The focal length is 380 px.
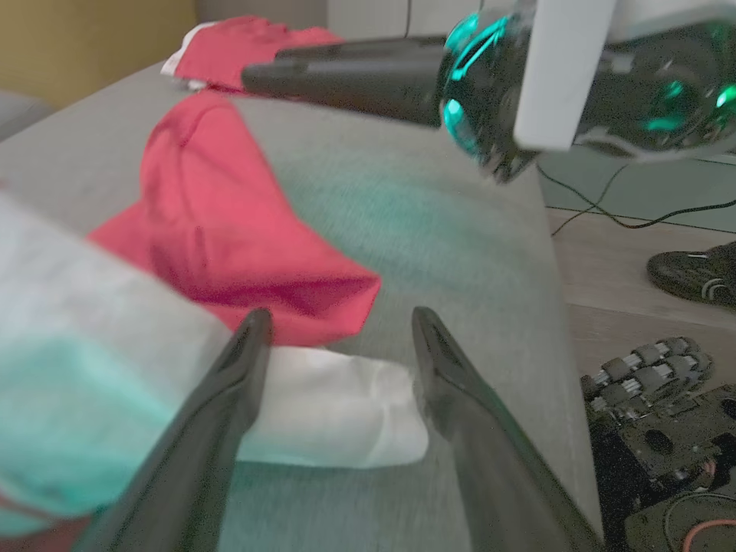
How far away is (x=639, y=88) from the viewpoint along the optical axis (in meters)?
0.133

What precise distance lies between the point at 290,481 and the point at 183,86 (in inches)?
16.38

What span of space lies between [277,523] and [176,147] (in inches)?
6.57

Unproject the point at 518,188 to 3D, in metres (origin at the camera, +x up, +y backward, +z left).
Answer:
(0.066, -0.295, -0.114)

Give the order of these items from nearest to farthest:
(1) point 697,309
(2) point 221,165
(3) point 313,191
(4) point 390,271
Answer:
1. (2) point 221,165
2. (4) point 390,271
3. (3) point 313,191
4. (1) point 697,309

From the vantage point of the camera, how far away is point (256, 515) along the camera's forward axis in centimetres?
11.9

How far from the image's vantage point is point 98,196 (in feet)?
0.758

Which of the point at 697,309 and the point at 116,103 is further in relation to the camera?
the point at 697,309

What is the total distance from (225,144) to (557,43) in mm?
140

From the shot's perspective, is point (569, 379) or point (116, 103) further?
point (116, 103)

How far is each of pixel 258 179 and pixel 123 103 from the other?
302mm

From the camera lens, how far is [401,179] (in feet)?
0.900

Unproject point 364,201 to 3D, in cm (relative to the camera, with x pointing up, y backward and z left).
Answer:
(4.9, -24.8, 0.3)

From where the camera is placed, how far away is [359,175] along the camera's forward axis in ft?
0.883

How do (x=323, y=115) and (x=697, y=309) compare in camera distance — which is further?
(x=697, y=309)

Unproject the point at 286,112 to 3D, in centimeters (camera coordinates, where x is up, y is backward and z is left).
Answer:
(14.6, -33.4, 7.3)

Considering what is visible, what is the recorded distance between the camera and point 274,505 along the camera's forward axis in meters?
0.121

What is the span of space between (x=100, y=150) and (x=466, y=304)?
0.296 meters

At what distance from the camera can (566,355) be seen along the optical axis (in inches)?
7.80

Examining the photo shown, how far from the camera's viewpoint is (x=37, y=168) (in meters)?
0.265

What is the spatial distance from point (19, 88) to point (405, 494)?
77.2 cm

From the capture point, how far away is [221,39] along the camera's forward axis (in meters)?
0.363

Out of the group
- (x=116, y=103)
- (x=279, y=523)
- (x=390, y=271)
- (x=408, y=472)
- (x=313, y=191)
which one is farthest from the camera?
(x=116, y=103)
